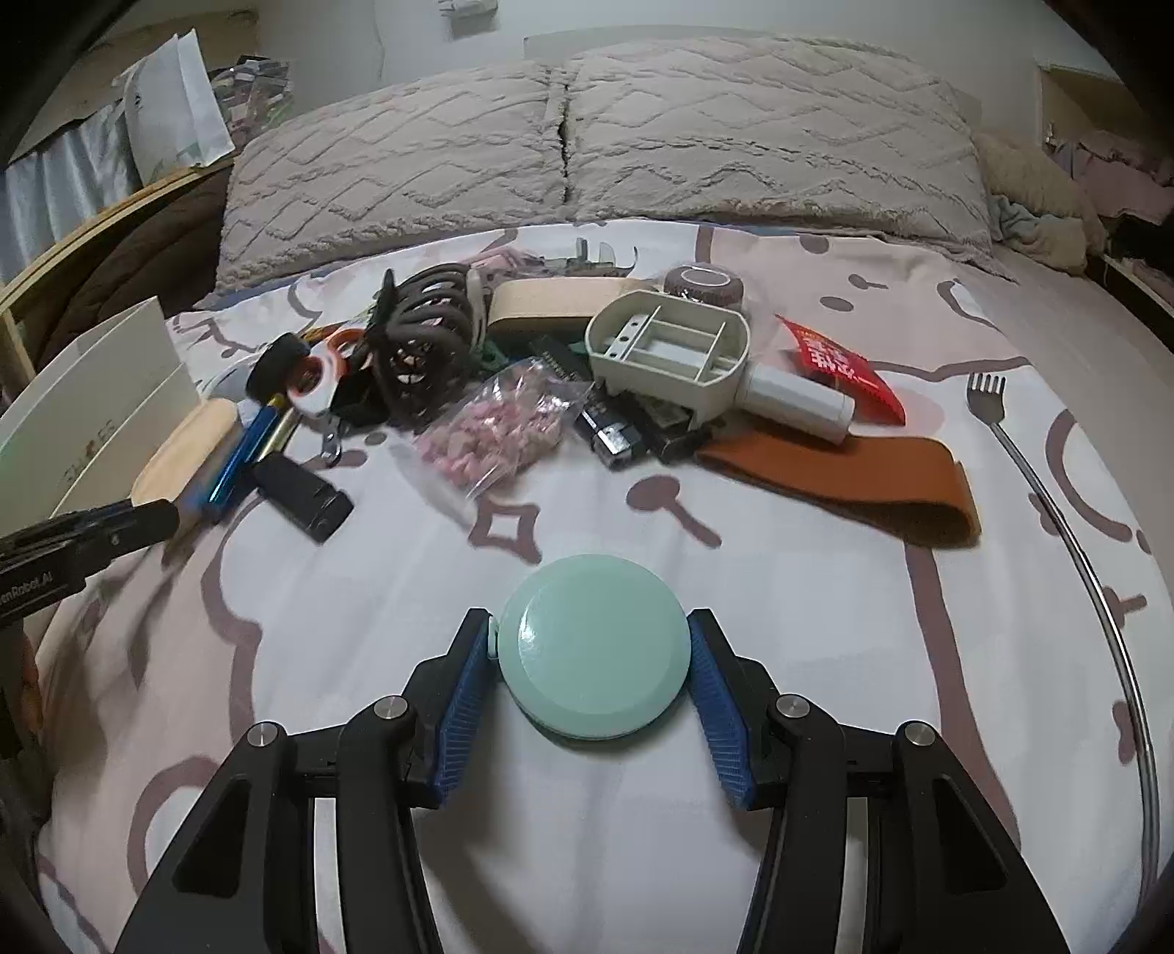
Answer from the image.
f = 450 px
Operator: Suppose a radar at the camera lens pinged once. Would the echo off the round mint-green compact arrive after the echo off the beige lint remover?
Robot: No
Operator: If the items were numbered upward starting from the bottom of the picture, which of the beige lint remover or the round mint-green compact gets the larger number?
Robot: The beige lint remover
Operator: Which of the beige lint remover or the round mint-green compact would a ball rolled straight from the camera at constant speed hit first, if aimed at each in turn?
Robot: The round mint-green compact
